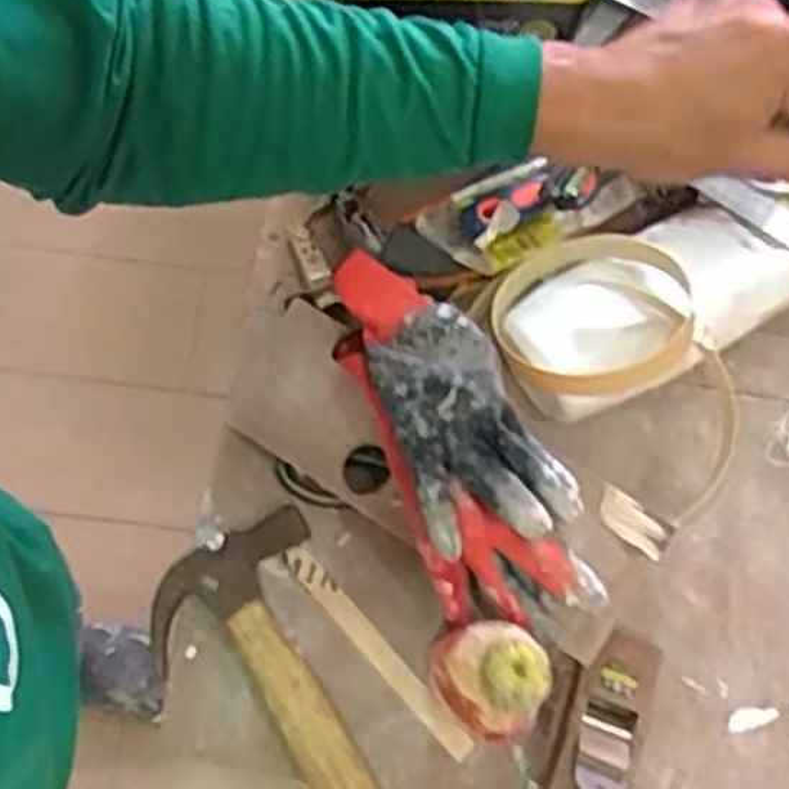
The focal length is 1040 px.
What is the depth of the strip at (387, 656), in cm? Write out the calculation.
Endpoints: (288, 550), (468, 758)
Physical span: about 17.4 cm
Span in pixels = sqrt((468 - 288)^2 + (758 - 550)^2) = 275 px
Distance from the camera = focal length * physical span / span in pixels = 1040 * 17.4 / 275 = 65.8 cm
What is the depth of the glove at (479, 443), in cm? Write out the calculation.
Endpoints: (361, 248), (524, 628)
Physical span: about 25.0 cm
Span in pixels = sqrt((524 - 361)^2 + (628 - 248)^2) = 413 px
Distance from the camera = focal length * physical span / span in pixels = 1040 * 25.0 / 413 = 63.0 cm
